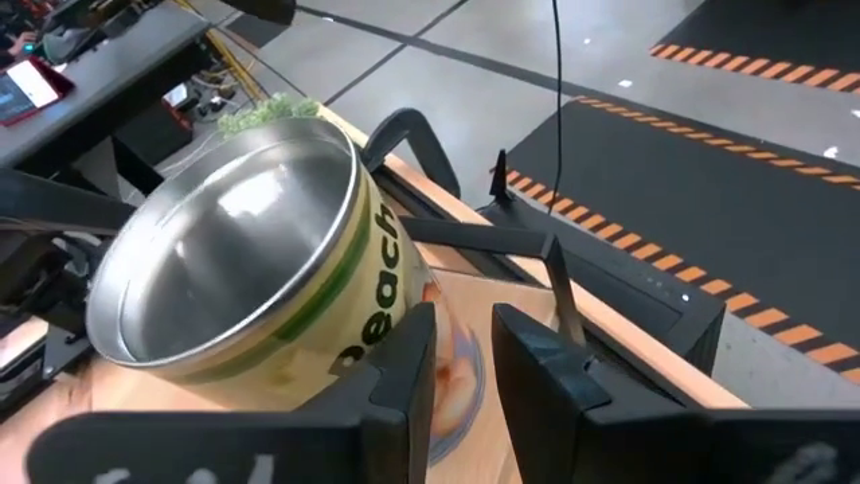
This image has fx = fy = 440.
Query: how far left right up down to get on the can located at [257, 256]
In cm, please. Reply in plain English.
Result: Lining up the fingers on the can located at [257, 256] means moving them 4.9 cm to the left and 1.9 cm up.
